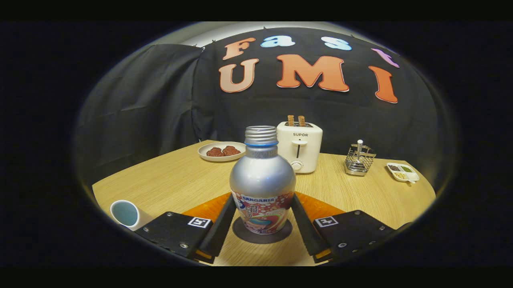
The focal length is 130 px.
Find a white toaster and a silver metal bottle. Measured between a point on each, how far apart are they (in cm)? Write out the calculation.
White toaster: at (299, 139), depth: about 35.2 cm
Silver metal bottle: at (262, 176), depth: about 10.4 cm
Difference across the image: about 12.2 cm
Depth difference = 35.2 - 10.4 = 24.8 cm
Total distance = sqrt(difference across the image^2 + depth difference^2) = sqrt(12.2^2 + 24.8^2) = 27.6 cm
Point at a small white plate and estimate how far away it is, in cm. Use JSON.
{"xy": [221, 145], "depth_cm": 67.4}
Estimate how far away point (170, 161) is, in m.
0.491
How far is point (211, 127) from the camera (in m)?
0.964
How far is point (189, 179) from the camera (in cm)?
36.4
